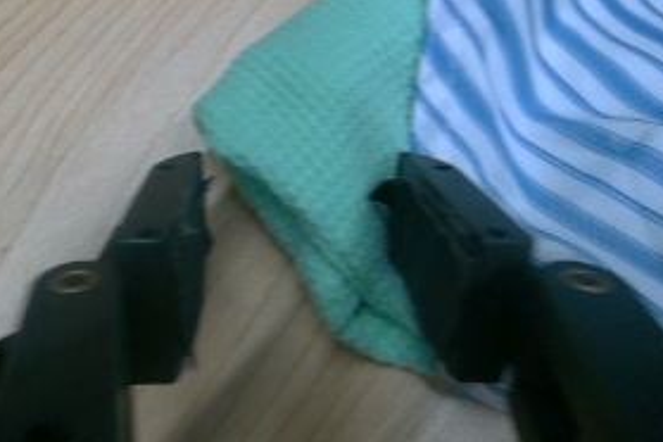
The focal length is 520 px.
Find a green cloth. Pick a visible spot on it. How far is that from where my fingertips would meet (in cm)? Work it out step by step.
Where the fingertips would meet: pixel (309, 213), depth ~ 11.2 cm
Green cloth: pixel (319, 143), depth ~ 10.0 cm
Ahead = object depth - fingertip depth = 10.0 - 11.2 = -1.2 cm
Right of the fingertips ~ 0.1 cm
Down from the fingertips ~ -1.4 cm
Distance = sqrt(ahead**2 + right**2 + down**2) = sqrt((-1.2)**2 + 0.1**2 + (-1.4)**2) = 1.8 cm
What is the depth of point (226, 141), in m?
0.098
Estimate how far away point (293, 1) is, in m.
0.131
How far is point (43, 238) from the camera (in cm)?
11.0
